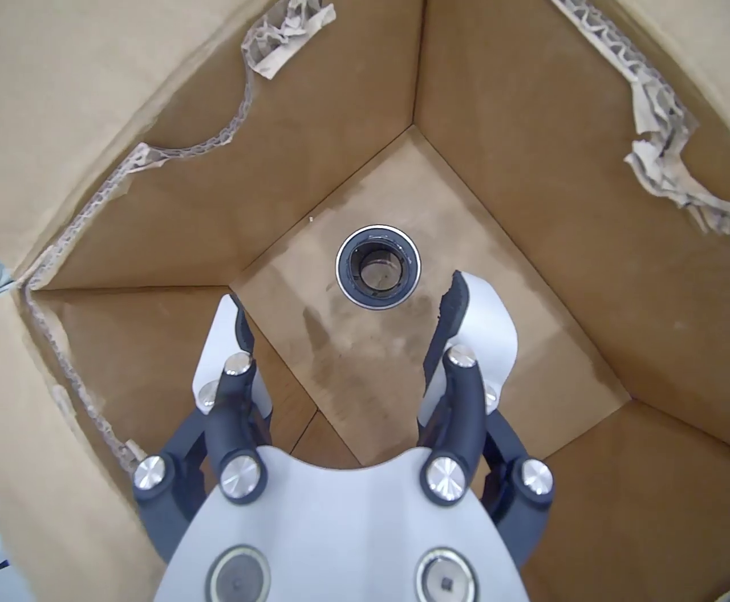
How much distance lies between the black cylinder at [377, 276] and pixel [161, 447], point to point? 177 mm.
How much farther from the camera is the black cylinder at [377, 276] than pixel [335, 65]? 113 mm.
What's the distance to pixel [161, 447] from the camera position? 115 mm.
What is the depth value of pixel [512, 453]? 71 mm.
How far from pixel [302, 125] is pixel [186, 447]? 148 mm.
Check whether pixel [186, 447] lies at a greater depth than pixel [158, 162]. Nope.
